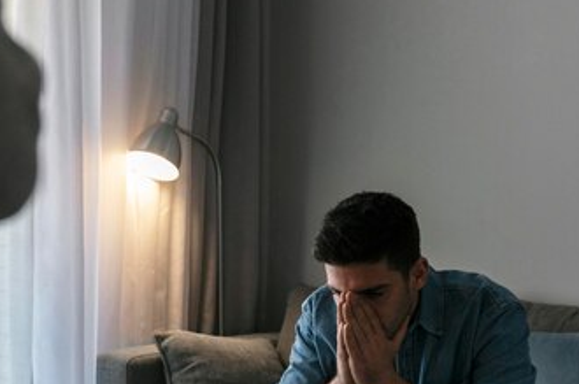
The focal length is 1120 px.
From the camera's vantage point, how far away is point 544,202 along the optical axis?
314 centimetres

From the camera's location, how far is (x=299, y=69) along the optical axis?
3.77 m

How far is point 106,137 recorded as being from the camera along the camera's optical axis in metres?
3.31

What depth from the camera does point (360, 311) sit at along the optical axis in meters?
2.10

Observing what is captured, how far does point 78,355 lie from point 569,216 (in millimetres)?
1436

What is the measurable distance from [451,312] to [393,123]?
1.38m

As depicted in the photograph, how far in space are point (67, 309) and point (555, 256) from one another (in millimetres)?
1376

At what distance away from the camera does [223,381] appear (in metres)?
2.92

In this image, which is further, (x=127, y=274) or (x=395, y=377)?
(x=127, y=274)

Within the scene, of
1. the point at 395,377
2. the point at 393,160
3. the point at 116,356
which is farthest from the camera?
the point at 393,160

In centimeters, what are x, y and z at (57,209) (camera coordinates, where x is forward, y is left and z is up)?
(318, 66, -5)

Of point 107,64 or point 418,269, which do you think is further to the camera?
point 107,64

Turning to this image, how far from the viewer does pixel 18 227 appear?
122 inches

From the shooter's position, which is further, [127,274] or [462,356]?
[127,274]

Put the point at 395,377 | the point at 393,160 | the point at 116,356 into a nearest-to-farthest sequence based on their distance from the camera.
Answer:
the point at 395,377 → the point at 116,356 → the point at 393,160

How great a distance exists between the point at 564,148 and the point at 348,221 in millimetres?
1206

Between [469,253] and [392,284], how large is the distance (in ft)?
3.95

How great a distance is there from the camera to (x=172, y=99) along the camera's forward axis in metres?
3.48

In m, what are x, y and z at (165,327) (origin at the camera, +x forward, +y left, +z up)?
(3.44, 0.38, -0.42)

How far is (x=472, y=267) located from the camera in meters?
3.28

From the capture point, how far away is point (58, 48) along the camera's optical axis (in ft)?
10.5

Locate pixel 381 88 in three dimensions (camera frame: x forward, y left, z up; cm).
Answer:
(353, -29, 32)

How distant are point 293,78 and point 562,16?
987mm
